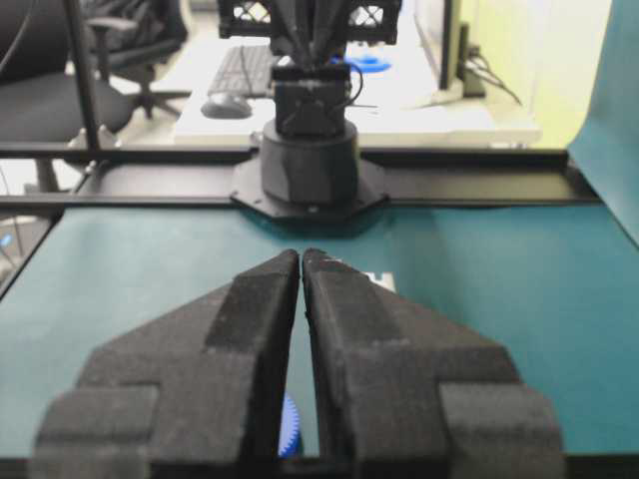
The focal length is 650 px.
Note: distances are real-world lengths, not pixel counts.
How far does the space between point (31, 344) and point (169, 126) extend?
2489mm

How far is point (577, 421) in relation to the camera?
50.0 centimetres

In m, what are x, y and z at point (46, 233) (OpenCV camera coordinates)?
(-0.314, -0.019, 0.757)

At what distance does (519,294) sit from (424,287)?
9.3 cm

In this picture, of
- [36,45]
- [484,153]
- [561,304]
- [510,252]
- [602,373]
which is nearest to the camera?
[602,373]

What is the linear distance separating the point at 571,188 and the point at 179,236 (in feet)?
1.66

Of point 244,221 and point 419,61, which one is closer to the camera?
point 244,221

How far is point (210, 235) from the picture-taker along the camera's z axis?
74.2 centimetres

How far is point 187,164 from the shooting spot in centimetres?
91.8

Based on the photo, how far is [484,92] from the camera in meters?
1.23

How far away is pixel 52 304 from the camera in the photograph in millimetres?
625

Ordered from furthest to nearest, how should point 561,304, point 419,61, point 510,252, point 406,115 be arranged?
point 419,61
point 406,115
point 510,252
point 561,304

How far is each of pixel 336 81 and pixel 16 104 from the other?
1552mm

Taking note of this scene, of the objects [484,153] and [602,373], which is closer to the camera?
[602,373]

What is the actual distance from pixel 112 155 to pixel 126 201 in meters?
0.14

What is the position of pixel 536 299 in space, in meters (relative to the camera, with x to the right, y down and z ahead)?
(0.215, 0.050, 0.631)

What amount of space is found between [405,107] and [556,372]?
0.72 m

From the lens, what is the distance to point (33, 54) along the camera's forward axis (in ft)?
6.84

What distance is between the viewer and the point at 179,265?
685mm

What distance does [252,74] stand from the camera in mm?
1343

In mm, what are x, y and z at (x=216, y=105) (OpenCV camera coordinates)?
(-172, -249, 1126)

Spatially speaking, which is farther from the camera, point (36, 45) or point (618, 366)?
point (36, 45)

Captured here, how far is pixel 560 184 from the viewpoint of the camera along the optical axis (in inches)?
33.78
